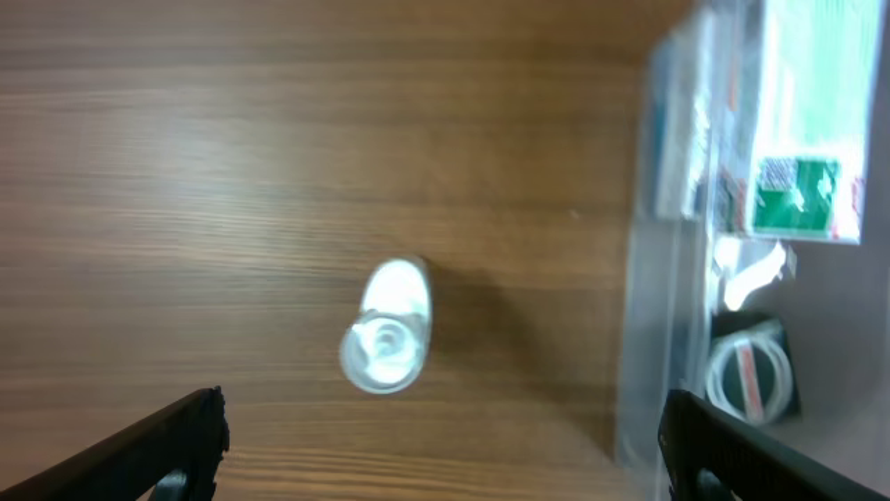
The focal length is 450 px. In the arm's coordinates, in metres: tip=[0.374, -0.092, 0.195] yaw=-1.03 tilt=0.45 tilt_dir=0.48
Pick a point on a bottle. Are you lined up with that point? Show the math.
Bottle: at (387, 330)
Going straight down, the gripper lands at: (436, 300)
Offset right in the picture ≈ -0.019 m
Offset up in the picture ≈ 0.003 m
Picture right, in the arm's axes = (cos(yaw), sin(yaw)) = (cos(-1.03), sin(-1.03)) = (0.515, -0.857)
Picture up, in the arm's axes = (-sin(yaw), cos(yaw)) = (0.857, 0.515)
Move = offset right × picture right + offset up × picture up = -0.019 × (0.515, -0.857) + 0.003 × (0.857, 0.515) = (-0.007, 0.018) m
Goal = tip + move = (0.374, -0.092) + (-0.007, 0.018) = (0.367, -0.074) m
Distance to move = √((-0.007)² + 0.018²) = 0.019 m
Lined up (within 0.02 m)? 0.019 < 0.02, so yes
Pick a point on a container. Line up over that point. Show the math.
Container: at (652, 294)
Going straight down, the gripper lands at: (436, 300)
Offset right in the picture ≈ 0.147 m
Offset up in the picture ≈ 0.004 m
Picture right, in the arm's axes = (cos(yaw), sin(yaw)) = (cos(-1.03), sin(-1.03)) = (0.515, -0.857)
Picture up, in the arm's axes = (-sin(yaw), cos(yaw)) = (0.857, 0.515)
Move = offset right × picture right + offset up × picture up = 0.147 × (0.515, -0.857) + 0.004 × (0.857, 0.515) = (0.079, -0.124) m
Goal = tip + move = (0.374, -0.092) + (0.079, -0.124) = (0.453, -0.216) m
Distance to move = √(0.079² + (-0.124)²) = 0.147 m
Lined up before the move (within 0.02 m)? 0.147 ≥ 0.02, so no
